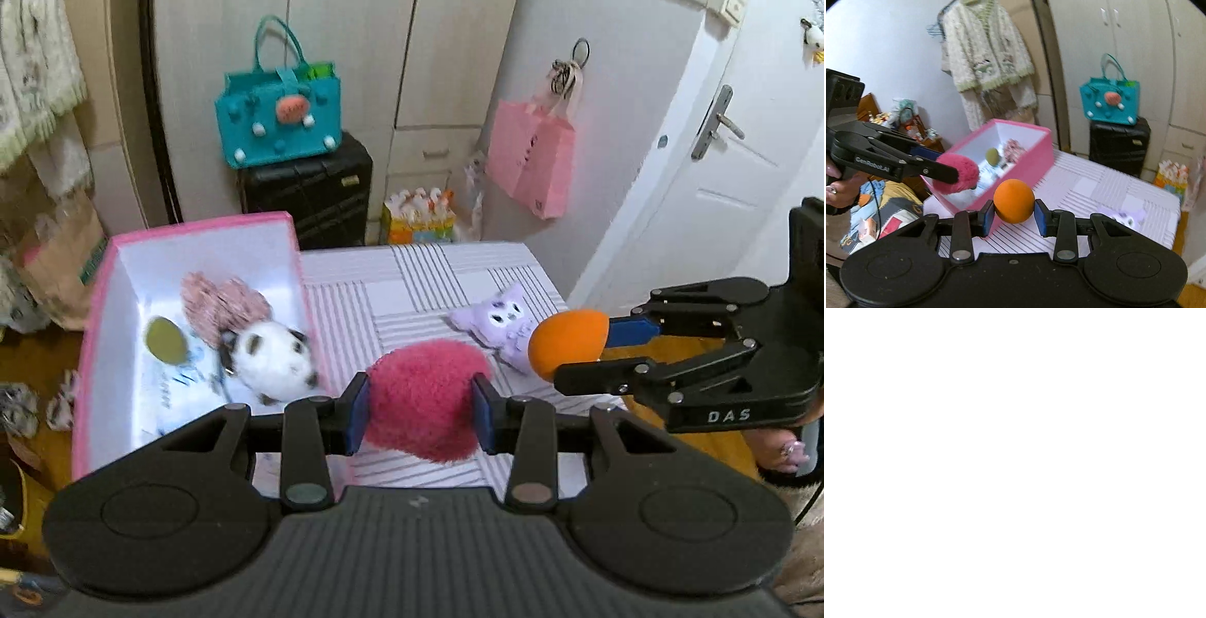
How far would I have to move to get from the table near (x=1099, y=189) to the orange ball near (x=1014, y=200) in a straight line, in cm? Just the number.
31
For this image, determine the depth of the box near (x=1028, y=161). [cm] Just the number.
37
For this image, determine the depth of pixel (x=928, y=98). [cm] Just the number.
133
Is distance camera to the table near (x=1099, y=189) smaller than 80 cm?
Yes
how far away is pixel (x=1048, y=33) from the camera in this shot
[cm] Just the number.
82
